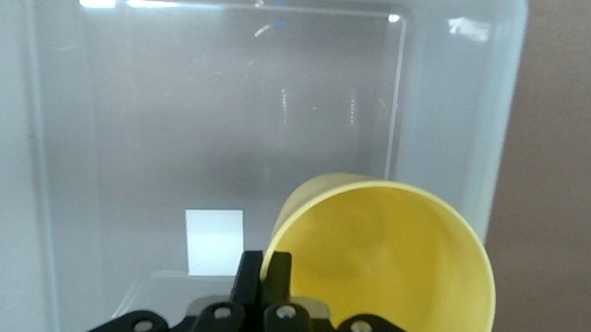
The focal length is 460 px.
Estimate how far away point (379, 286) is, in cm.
21.0
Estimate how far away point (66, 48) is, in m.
0.26
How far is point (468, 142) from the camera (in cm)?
27.5
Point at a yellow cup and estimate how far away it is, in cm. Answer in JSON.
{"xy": [379, 247], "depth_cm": 21.8}
